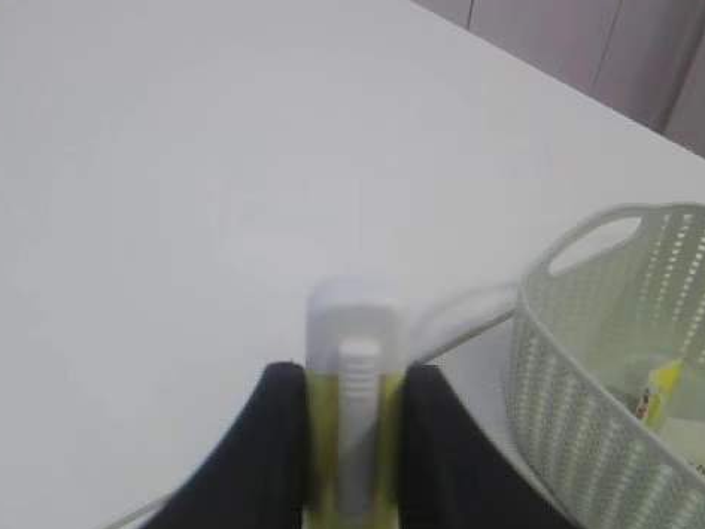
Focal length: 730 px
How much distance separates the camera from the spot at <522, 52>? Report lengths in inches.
Roughly 49.9 in.
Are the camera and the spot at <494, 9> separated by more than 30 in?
Yes.
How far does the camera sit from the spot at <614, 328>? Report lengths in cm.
Roughly 40.9 cm.
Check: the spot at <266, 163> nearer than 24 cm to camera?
No.
